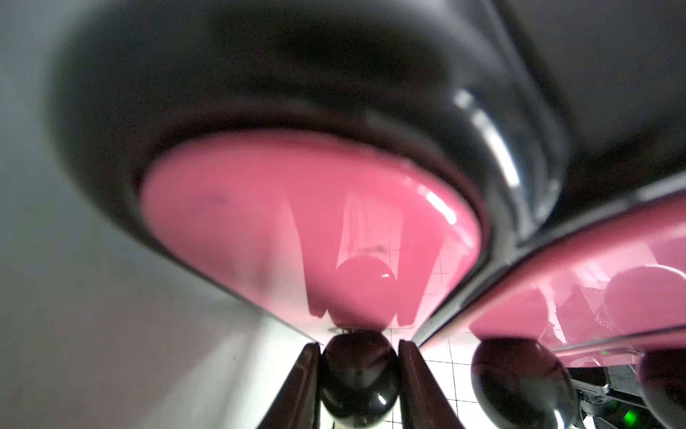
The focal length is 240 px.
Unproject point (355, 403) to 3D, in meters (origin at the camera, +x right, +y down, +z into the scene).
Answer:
(0.001, 0.054, 0.073)

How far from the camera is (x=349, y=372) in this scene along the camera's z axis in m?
0.07

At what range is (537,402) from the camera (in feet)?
0.27

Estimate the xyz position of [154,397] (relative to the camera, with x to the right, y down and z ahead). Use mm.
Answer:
(-41, 36, 50)

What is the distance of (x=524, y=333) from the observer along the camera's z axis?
0.09 metres

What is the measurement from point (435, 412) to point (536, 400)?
0.157 feet

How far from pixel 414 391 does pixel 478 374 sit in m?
0.04

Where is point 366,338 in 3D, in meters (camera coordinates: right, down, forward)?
(0.005, 0.041, 0.084)

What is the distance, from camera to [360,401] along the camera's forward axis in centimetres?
7.3

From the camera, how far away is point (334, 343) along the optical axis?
0.08 metres

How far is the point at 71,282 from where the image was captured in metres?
0.04

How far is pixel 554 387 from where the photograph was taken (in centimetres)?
8.2

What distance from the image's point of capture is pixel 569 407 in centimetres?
8.0

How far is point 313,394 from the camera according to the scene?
74mm

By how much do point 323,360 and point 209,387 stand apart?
34 millimetres
